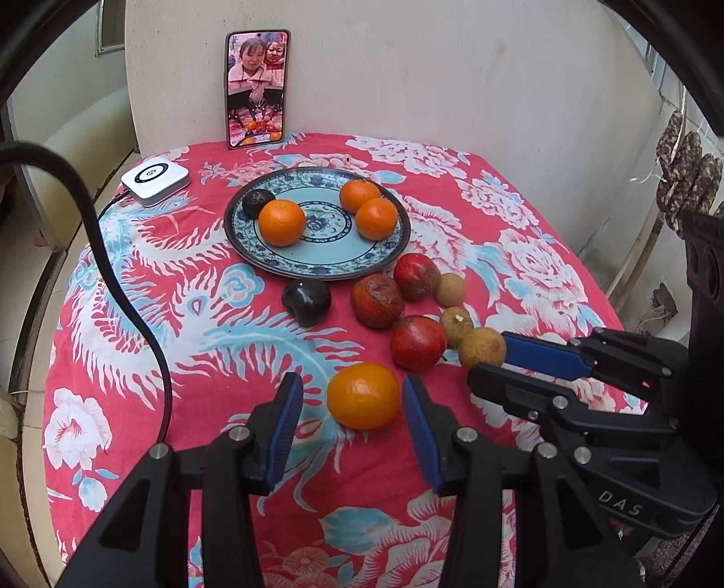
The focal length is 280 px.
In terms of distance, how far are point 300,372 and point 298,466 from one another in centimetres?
5.2

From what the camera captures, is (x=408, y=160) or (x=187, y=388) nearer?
(x=187, y=388)

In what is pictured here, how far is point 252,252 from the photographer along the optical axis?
0.18 m

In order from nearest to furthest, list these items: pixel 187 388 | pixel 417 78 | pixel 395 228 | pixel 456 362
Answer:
1. pixel 187 388
2. pixel 456 362
3. pixel 395 228
4. pixel 417 78

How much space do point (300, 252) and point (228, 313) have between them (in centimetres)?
6.8

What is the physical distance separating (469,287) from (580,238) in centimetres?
96.3

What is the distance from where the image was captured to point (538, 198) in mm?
571

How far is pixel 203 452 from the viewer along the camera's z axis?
0.217ft

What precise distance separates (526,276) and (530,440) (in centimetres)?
15.9

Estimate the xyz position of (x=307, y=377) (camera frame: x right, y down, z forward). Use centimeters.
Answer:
(-3.0, 4.5, 14.4)

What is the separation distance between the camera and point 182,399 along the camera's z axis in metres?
0.12

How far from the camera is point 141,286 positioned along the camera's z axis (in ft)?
0.51

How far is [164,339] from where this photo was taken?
0.14 m

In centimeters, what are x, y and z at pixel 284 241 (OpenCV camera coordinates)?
(-5.3, -3.7, 18.6)

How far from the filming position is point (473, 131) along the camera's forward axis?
398 mm

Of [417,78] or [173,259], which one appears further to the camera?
[417,78]

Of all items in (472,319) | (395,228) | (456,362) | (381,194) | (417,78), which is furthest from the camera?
(417,78)

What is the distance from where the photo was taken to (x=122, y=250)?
168 millimetres

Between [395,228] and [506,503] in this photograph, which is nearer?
[506,503]

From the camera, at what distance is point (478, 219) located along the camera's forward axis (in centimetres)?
28.5

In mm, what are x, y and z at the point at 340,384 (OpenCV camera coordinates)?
(-10, 41, 121)

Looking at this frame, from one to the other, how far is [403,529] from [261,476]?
0.297ft

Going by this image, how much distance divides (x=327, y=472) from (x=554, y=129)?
68.2 centimetres
